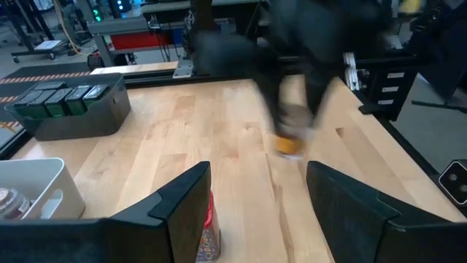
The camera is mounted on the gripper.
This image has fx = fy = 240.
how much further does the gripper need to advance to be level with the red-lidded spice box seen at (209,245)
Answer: Around 101 millimeters.
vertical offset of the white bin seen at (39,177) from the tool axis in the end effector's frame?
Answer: 117 millimeters down.
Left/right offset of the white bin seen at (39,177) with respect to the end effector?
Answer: 290 millimeters to the left.
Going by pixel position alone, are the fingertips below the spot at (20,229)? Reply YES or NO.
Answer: NO.
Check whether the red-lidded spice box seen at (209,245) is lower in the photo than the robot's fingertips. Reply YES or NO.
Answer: YES.
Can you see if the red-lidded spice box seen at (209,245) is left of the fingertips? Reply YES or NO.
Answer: YES.
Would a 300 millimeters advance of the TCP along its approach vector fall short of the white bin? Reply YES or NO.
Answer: NO.
